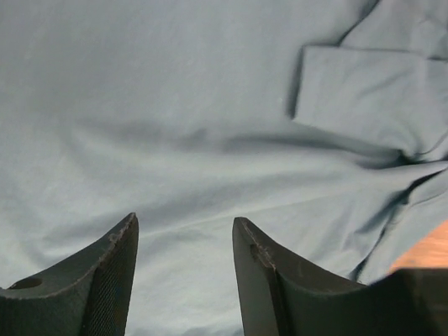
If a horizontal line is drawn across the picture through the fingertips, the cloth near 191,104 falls above it.
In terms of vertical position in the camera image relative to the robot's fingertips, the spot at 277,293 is further down.
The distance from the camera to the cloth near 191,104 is 0.23 m.
